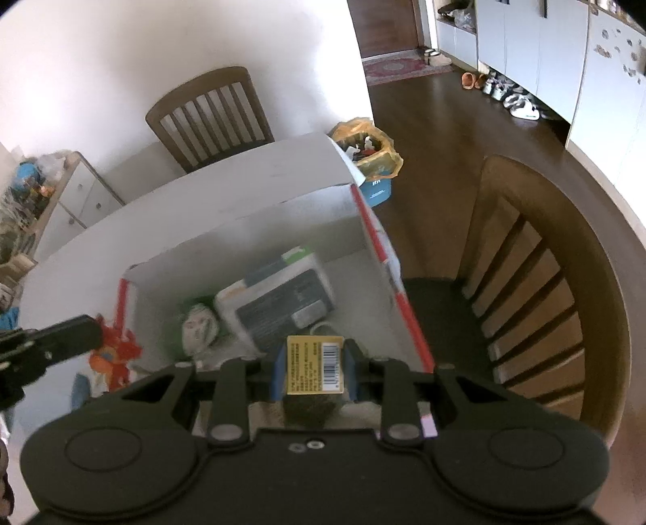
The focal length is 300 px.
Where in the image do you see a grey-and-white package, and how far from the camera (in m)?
[283,295], 0.298 m

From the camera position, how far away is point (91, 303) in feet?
1.483

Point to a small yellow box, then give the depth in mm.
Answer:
[314, 363], 133 mm

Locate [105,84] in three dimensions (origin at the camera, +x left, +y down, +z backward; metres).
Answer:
(0.812, -0.766, -0.736)

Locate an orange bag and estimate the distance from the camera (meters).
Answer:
(368, 149), 1.143 meters

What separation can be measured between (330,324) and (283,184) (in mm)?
242

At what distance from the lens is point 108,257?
49.9 cm

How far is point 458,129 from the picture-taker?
141.5cm

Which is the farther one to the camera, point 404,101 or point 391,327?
point 404,101

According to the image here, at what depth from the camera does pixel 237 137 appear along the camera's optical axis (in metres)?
1.091

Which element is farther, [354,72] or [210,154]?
[210,154]

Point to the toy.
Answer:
[117,351]

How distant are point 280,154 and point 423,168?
3.597ft

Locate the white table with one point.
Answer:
[121, 234]

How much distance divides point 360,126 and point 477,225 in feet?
2.781

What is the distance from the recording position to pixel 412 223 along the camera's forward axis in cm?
121.1

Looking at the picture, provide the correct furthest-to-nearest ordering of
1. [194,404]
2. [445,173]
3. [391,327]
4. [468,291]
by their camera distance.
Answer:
1. [445,173]
2. [468,291]
3. [391,327]
4. [194,404]

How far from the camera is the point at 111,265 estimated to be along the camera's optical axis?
481mm

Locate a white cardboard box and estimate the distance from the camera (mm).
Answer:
[375, 238], 238 mm

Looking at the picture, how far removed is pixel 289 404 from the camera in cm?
26.9

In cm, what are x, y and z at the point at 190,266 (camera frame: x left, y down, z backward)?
(14.0, -2.1, -31.1)

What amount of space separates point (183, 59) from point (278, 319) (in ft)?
3.528

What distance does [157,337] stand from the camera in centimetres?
31.7
